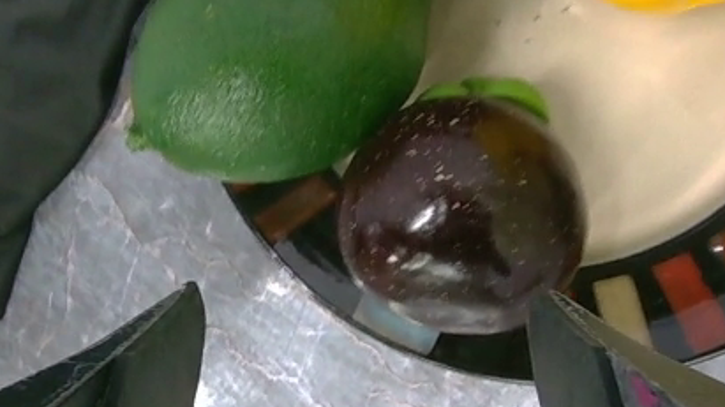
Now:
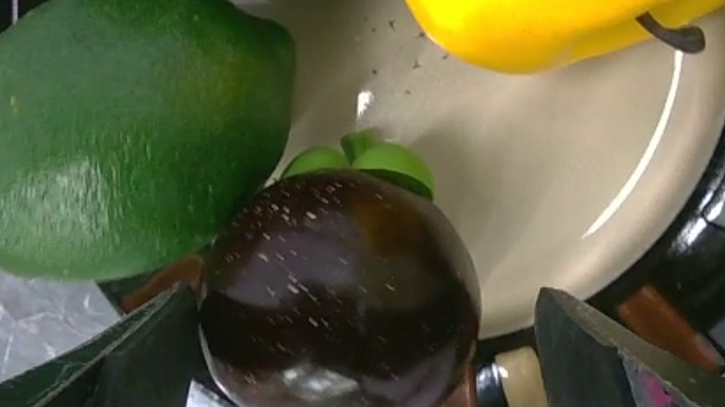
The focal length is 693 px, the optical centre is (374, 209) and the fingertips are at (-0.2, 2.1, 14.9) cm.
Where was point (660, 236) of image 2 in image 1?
out of view
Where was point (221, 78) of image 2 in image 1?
[381, 3]
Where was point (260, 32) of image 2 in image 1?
out of view
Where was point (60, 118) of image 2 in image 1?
[250, 23]
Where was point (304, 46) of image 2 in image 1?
out of view
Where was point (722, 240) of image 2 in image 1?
out of view
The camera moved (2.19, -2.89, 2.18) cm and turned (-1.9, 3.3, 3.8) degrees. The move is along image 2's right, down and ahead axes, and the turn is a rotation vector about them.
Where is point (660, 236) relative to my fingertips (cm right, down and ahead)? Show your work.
Match in image 1: out of view, so can't triangulate
Depth by eye ≈ 17.3 cm
Right of the camera = (x - centre x) × depth / focal length = (660 - 374) × 17.3 / 693 = 7.1 cm
Down from the camera = (y - centre y) × depth / focal length = (236 - 209) × 17.3 / 693 = 0.7 cm
From the fingertips = (right, down, depth) - fingertips = (7.1, 0.7, 17.3) - (-0.2, 2.1, 14.9) = (7.3, -1.4, 2.4) cm
Would closing now pinch that exact spot? no
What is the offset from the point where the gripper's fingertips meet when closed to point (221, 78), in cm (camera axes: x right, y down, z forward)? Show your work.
Match in image 1: (381, 3)
Lens distortion: small
Corrected for the turn = (381, 3) rotated by (1.9, -3.3, -3.8) degrees = (326, -21)
Shift in x = 326 - 221 = 105 px
Pixels from centre = 326 - 374 = -48 px
Depth = (focal length × move right - pixels from centre × move ahead) / shift = (693 × 2.19 - (-48) × 2.18) / 105 = (1517.67 - (-104.64)) / 105 = 1622.31 / 105 = 15.5 cm
Right of the camera = (x - centre x) × depth / focal length = (221 - 374) × 15.5 / 693 = -3.4 cm
Down from the camera = (y - centre y) × depth / focal length = (78 - 209) × 15.5 / 693 = -2.9 cm
From the fingertips = (right, down, depth) - fingertips = (-3.4, -2.9, 15.5) - (-0.2, 2.1, 14.9) = (-3.2, -5.0, 0.6) cm
Would closing now pinch that exact spot? no
